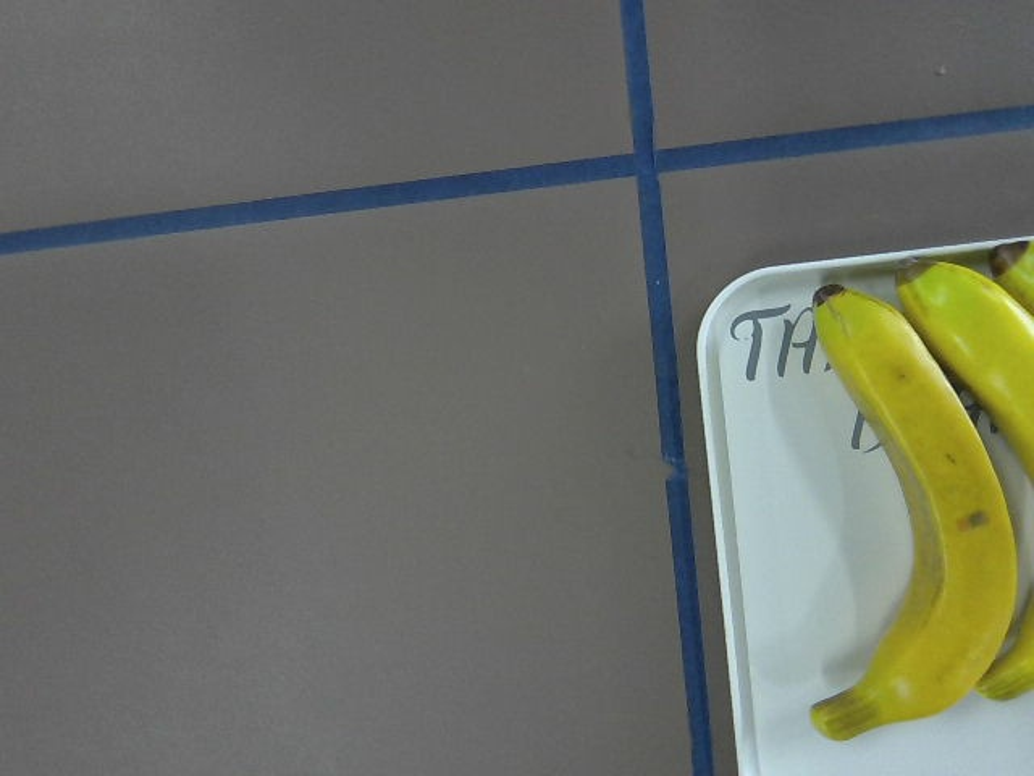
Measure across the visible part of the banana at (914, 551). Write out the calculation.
Real size ~ 16.4 cm
Edge pixels: (914, 720), (915, 332)
Size in the image = sqrt((915 - 914)**2 + (720 - 332)**2) = 388 px
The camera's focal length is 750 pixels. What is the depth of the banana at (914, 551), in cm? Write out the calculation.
Depth = focal length * real size / size in the image = 750 * 16.4 / 388 = 31.7 cm
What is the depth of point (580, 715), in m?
0.35
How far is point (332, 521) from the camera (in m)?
0.35
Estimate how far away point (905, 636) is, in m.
0.32
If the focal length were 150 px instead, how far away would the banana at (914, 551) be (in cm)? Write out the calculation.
Depth = focal length * real size / size in the image = 150 * 16.4 / 388 = 6.3 cm
